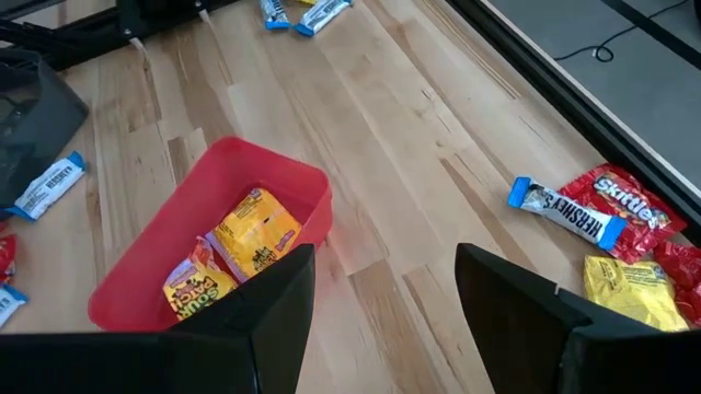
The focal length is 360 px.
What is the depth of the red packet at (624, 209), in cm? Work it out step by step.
Physical size ~ 8.1 cm
Endpoints: (592, 170), (654, 246)
Size in pixels = sqrt((654 - 592)**2 + (246 - 170)**2) = 98 px
Distance from the camera = focal length * physical size / size in pixels = 360 * 8.1 / 98 = 29.8 cm
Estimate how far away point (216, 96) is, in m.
0.452
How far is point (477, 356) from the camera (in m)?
0.278
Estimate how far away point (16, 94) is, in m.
0.480
